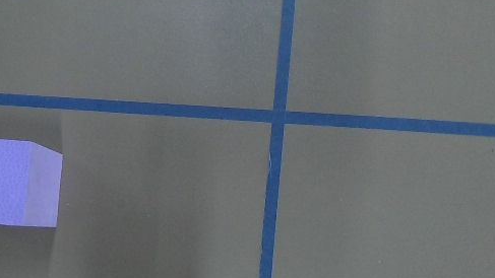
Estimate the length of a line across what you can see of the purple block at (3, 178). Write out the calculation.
Actual size: about 5.9 cm
Opposite edges: (0, 223), (6, 140)
Size in the image = sqrt((6 - 0)^2 + (223 - 140)^2) = 83 px
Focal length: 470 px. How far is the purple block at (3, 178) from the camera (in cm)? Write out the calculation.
Depth = focal length * actual size / size in the image = 470 * 5.9 / 83 = 33.4 cm
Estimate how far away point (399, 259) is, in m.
0.36
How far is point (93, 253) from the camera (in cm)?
38.4
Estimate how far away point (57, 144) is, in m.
0.39
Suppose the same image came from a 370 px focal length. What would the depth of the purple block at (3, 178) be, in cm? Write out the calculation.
Depth = focal length * actual size / size in the image = 370 * 5.9 / 83 = 26.3 cm
